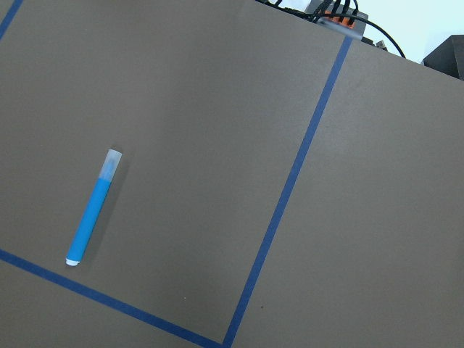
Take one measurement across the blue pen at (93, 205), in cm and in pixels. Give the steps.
Real span ≈ 13.4 cm
Edges: (70, 265), (116, 151)
Span in pixels = √((116 − 70)² + (265 − 151)²) = 123 px
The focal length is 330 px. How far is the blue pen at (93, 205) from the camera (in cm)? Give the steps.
Distance from the camera = focal length × real span / span in pixels = 330 × 13.4 / 123 = 36.0 cm
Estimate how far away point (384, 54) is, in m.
0.424
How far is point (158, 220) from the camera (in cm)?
38.0
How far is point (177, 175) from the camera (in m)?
0.389
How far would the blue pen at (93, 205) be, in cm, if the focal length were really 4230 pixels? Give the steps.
Distance from the camera = focal length × real span / span in pixels = 4230 × 13.4 / 123 = 460.8 cm
